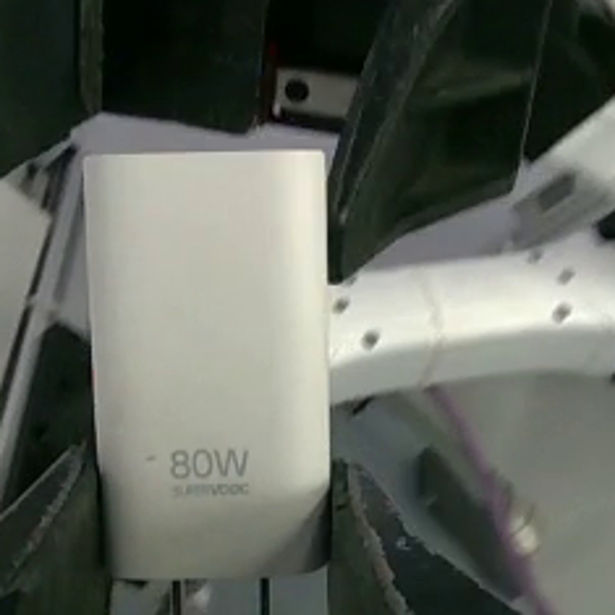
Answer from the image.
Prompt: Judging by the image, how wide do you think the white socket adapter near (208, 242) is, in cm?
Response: about 3.1cm

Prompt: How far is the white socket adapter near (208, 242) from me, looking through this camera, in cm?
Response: about 12.9cm

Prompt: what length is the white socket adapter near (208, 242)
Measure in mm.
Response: about 54mm

